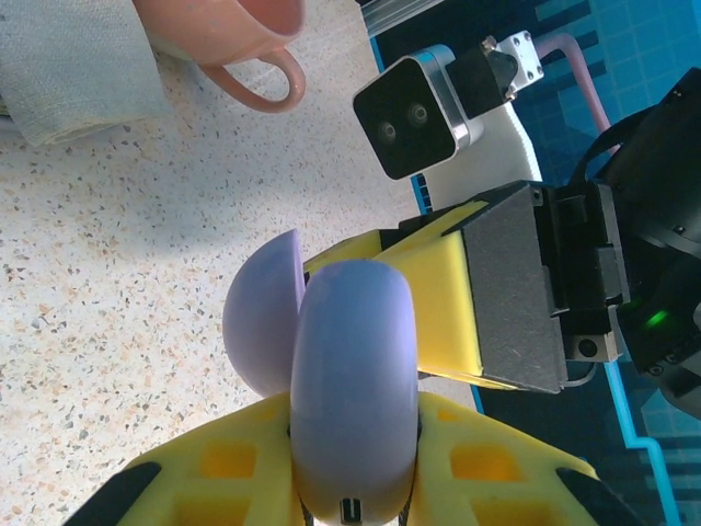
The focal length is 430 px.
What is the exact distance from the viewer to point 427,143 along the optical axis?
167 millimetres

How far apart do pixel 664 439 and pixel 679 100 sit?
0.687m

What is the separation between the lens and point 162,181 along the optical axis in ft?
0.779

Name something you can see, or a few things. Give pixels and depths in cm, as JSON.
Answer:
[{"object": "lavender case", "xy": [353, 363], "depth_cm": 6.2}]

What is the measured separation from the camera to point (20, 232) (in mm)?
168

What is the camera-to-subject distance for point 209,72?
10.59 inches

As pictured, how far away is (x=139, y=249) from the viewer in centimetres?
21.5

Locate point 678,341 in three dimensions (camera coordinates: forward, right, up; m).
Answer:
(0.194, 0.151, -0.036)

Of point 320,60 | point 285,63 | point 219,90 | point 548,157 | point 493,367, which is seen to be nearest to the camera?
point 493,367

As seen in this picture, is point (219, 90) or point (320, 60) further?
point (320, 60)

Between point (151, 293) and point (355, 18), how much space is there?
56.2 cm

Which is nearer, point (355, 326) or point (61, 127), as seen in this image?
point (355, 326)

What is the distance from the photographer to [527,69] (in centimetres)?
16.6

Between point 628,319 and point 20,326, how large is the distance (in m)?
0.280

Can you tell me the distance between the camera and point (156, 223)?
22.7 centimetres

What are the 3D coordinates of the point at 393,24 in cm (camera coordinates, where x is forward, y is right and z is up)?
(69.7, 7.1, 39.1)

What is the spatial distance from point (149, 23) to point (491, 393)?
2.391 feet

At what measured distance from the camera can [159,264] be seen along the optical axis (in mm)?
223
